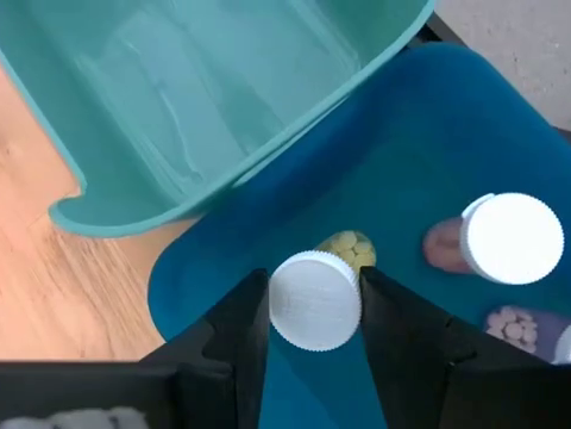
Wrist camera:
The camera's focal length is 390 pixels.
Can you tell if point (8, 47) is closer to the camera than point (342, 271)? Nope
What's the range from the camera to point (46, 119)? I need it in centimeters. 14.1 centimetres
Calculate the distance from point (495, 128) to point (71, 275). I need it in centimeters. 19.5 centimetres
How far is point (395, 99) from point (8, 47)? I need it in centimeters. 15.7 centimetres
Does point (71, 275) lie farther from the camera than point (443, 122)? Yep
